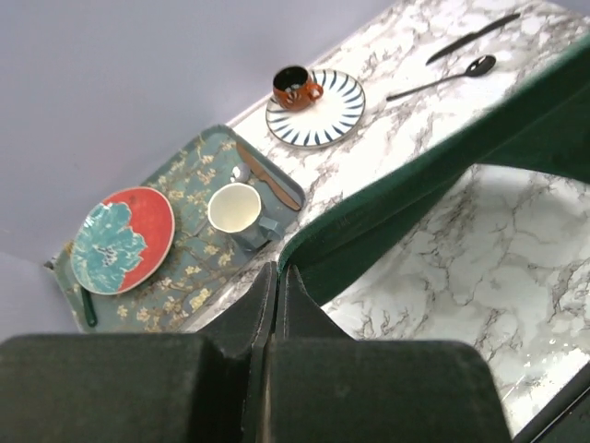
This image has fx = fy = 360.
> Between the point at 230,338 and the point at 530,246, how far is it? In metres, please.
0.587 m
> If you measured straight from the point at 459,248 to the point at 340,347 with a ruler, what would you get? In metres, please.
0.580 m
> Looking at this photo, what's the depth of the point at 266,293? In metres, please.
0.106 m
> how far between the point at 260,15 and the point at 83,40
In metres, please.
0.304 m
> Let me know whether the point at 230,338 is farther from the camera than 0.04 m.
yes
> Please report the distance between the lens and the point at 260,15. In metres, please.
0.659 m
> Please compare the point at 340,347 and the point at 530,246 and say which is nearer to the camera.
the point at 340,347
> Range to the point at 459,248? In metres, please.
0.558 m
